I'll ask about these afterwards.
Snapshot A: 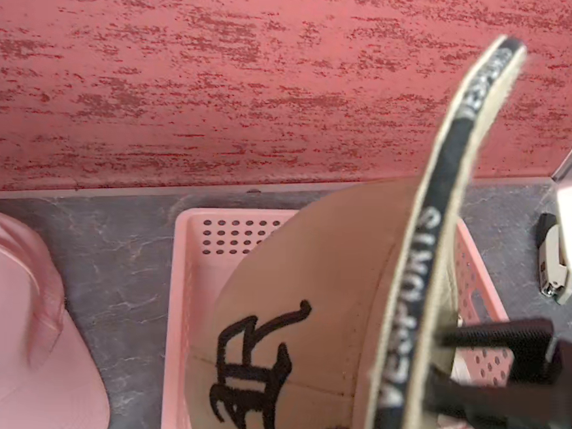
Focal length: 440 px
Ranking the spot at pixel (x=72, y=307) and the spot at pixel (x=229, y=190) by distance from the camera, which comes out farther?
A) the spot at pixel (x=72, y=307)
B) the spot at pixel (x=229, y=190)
B
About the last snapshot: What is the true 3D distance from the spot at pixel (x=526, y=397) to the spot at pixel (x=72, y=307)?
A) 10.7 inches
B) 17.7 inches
B
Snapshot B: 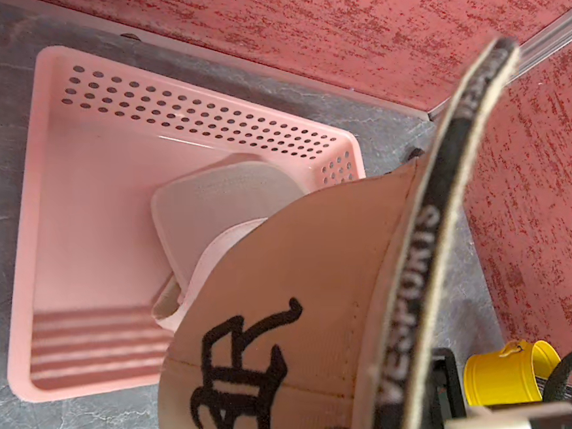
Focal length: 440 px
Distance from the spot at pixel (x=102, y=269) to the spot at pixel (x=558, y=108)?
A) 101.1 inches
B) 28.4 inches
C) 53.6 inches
B
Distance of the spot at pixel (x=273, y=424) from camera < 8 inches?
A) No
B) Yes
B
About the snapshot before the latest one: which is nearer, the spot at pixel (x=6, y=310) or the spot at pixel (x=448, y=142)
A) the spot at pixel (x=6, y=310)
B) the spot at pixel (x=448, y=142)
B
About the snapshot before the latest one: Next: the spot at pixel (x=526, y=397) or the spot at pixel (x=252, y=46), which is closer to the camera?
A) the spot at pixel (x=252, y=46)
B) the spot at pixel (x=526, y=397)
B
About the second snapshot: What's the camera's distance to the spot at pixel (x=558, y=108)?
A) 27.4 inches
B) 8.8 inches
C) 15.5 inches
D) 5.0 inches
A
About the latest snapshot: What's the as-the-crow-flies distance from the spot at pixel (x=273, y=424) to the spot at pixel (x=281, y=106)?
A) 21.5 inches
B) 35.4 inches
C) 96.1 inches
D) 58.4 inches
A
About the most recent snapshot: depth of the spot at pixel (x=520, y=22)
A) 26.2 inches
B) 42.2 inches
A
